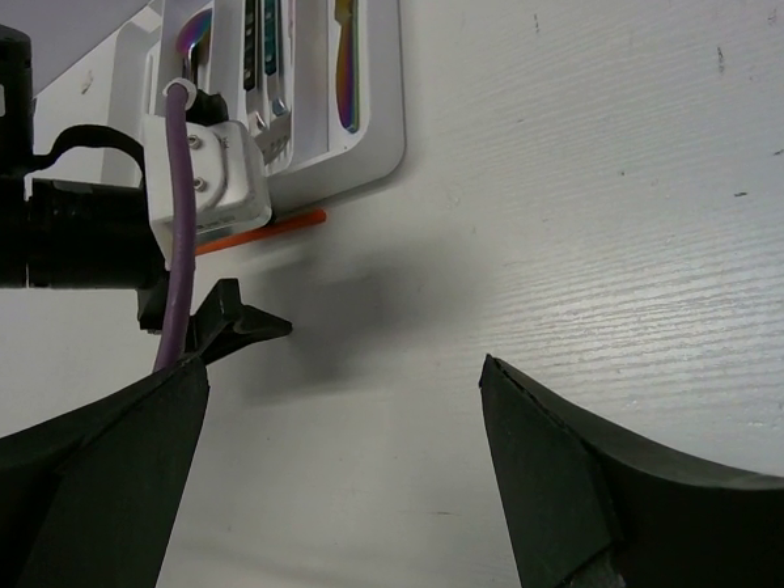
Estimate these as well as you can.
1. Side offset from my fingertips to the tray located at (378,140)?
right 0.013 m
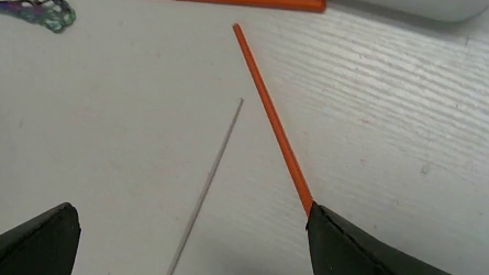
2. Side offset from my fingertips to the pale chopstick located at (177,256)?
left 0.017 m
